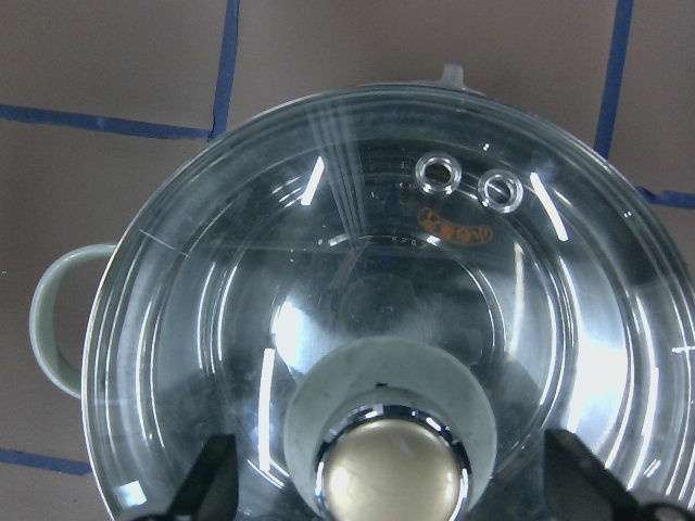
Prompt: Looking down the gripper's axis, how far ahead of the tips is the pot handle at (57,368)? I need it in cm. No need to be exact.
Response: 5 centimeters

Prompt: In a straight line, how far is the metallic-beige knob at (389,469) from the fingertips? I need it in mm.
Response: 28 millimeters

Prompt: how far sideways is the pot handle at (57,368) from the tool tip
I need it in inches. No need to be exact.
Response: 5 inches left

